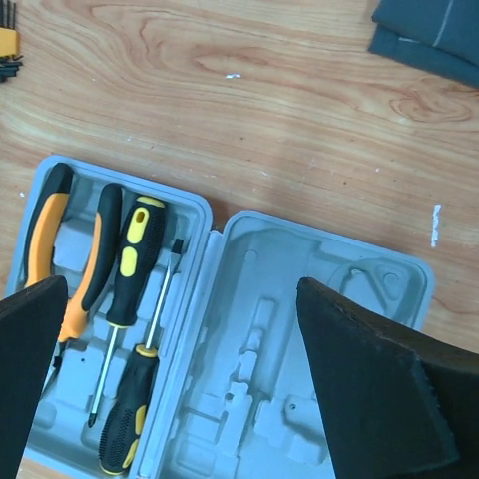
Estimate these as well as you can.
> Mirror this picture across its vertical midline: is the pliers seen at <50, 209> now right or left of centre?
Right.
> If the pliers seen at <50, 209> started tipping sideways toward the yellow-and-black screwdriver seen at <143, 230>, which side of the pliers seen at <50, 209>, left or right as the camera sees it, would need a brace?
Right.
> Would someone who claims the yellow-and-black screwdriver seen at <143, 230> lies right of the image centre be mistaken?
Yes.
